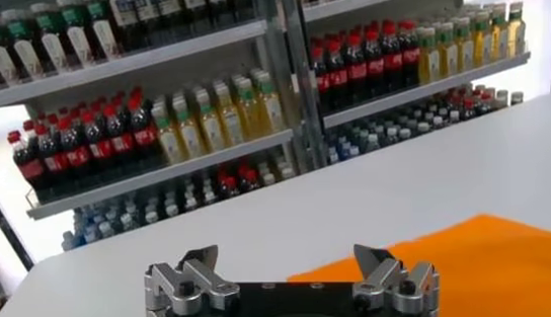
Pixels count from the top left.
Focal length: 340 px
* **greater camera distance (the spot at (395, 231), the spot at (41, 166)):** spot at (41, 166)
* **the spot at (82, 152) depth estimate (metres):** 1.013
* **camera depth of the spot at (320, 230) (metres):** 0.467
* **the spot at (21, 36) camera distance (metres):** 0.942
* **distance the spot at (82, 152) to the spot at (320, 230) (metres):** 0.865
